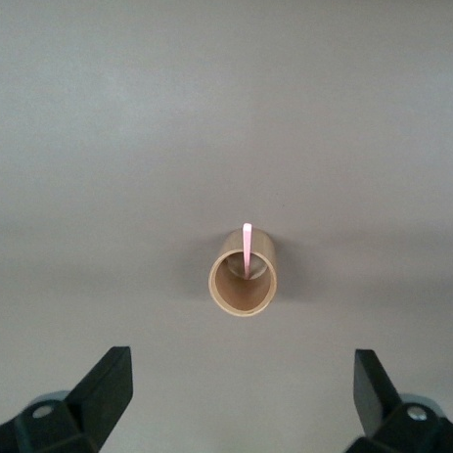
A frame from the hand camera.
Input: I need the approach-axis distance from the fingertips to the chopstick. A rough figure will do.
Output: 31cm
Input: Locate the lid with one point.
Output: not in this picture
